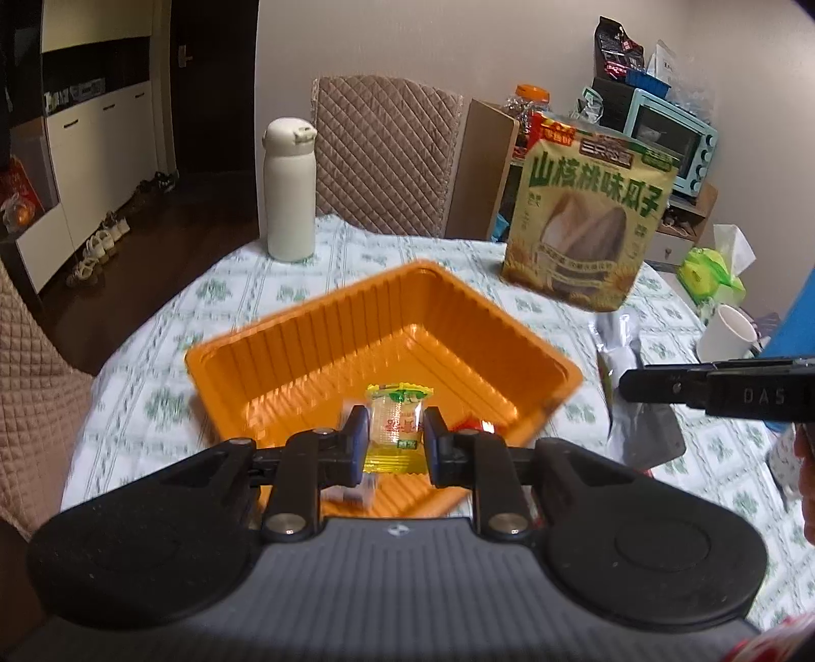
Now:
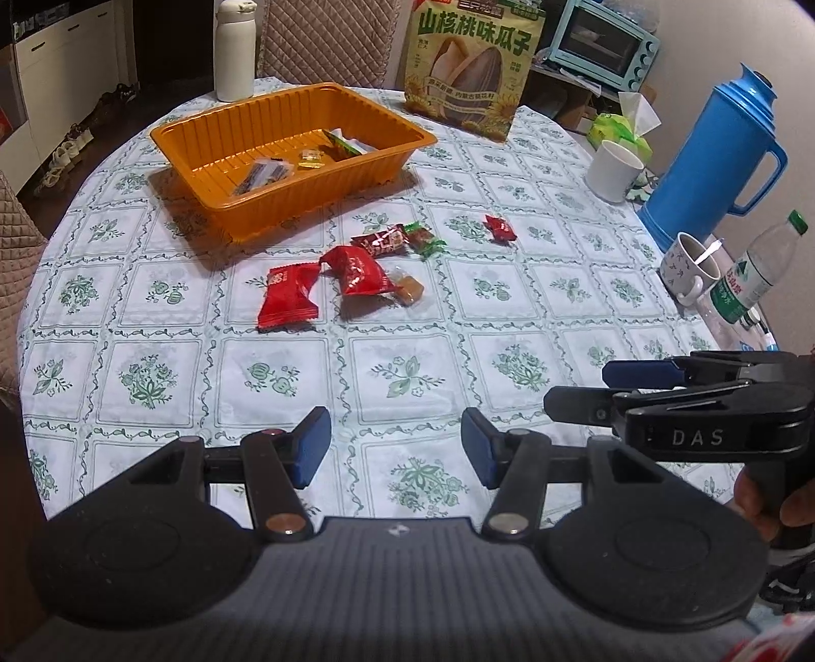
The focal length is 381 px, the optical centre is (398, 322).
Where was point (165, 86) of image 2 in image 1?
[204, 178]
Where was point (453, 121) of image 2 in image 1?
[560, 293]
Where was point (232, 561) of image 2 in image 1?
on the gripper
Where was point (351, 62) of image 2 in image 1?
[409, 179]
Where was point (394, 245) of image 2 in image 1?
hidden
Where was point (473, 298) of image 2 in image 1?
hidden
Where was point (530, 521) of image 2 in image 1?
on the gripper
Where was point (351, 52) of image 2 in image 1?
[409, 167]
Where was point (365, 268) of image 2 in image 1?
hidden
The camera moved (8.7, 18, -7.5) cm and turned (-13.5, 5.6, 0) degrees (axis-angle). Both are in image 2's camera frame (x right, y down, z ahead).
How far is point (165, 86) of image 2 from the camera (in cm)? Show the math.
Match in image 1: (204, 178)
Lens distortion: too large to triangulate
Depth by eye ≈ 213.5 cm
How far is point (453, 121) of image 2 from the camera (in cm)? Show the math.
Match in image 1: (560, 293)
Lens distortion: too large to triangulate
Depth by eye ≈ 57.0 cm
